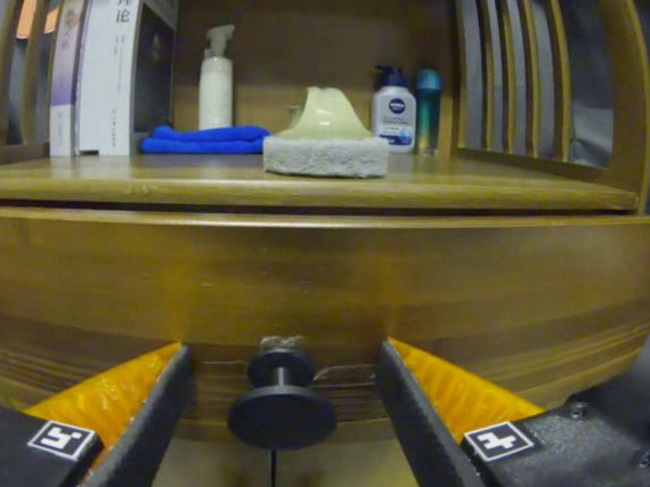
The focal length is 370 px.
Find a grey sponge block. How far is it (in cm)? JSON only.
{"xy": [294, 156], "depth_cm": 18.8}
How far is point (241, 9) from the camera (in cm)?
45.9
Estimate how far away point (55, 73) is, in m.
0.317
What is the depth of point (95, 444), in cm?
6.0
